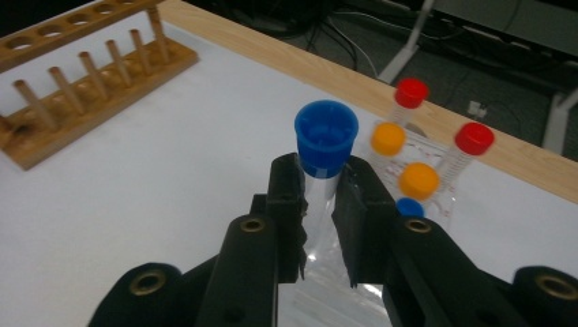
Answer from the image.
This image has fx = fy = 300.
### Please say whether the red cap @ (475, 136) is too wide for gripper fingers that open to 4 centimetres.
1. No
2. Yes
1

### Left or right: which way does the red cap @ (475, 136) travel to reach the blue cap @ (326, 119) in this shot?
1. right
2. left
2

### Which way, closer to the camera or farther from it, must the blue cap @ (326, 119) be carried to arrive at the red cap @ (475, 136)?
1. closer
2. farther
2

